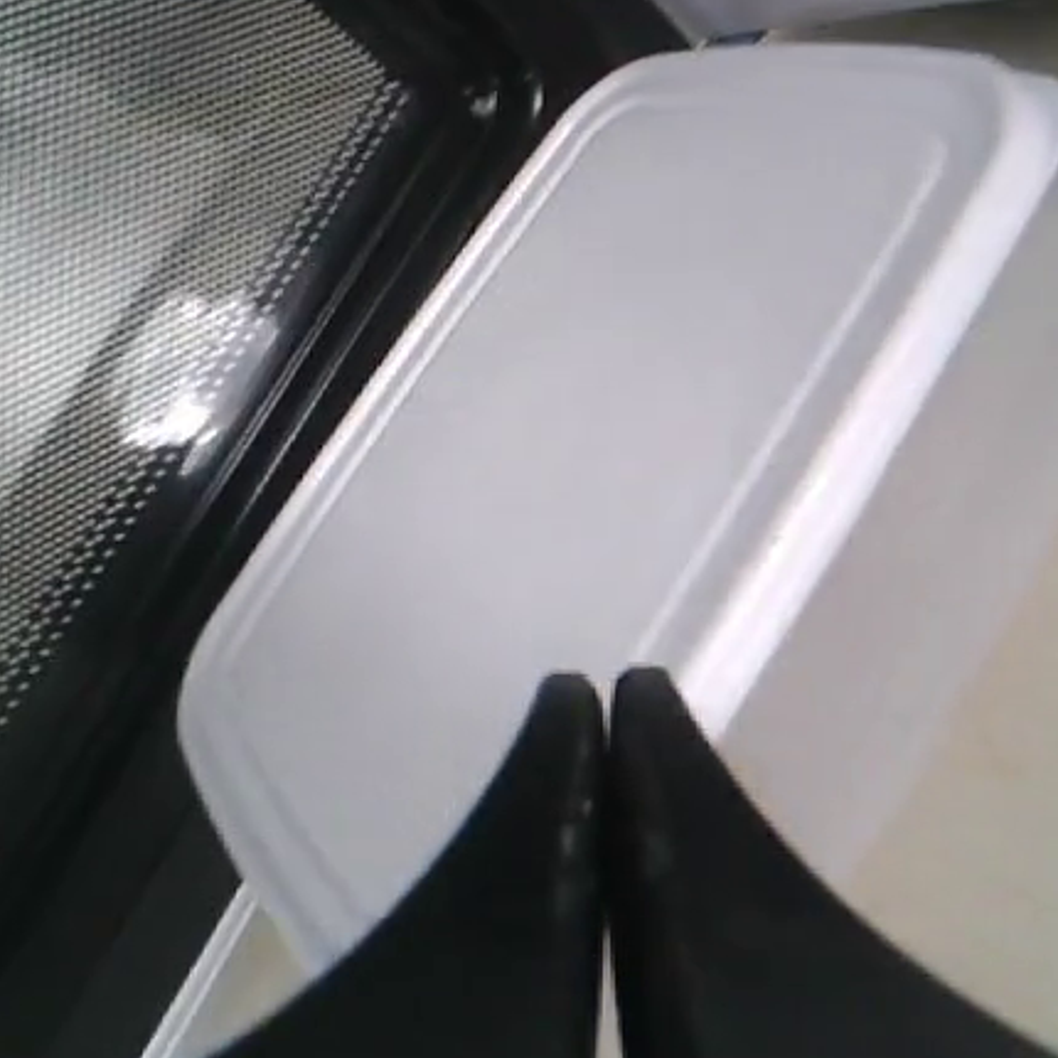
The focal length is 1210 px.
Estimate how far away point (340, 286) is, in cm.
29.4
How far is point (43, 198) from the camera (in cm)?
25.6
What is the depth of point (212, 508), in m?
0.277
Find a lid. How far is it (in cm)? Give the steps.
Location: (628, 429)
Endpoints: (291, 939), (878, 50)
Size in pixels = sqrt((878 - 291)^2 + (939 - 50)^2) = 1065 px
Actual size: about 18.4 cm
Depth = focal length * actual size / size in pixels = 1210 * 18.4 / 1065 = 20.9 cm
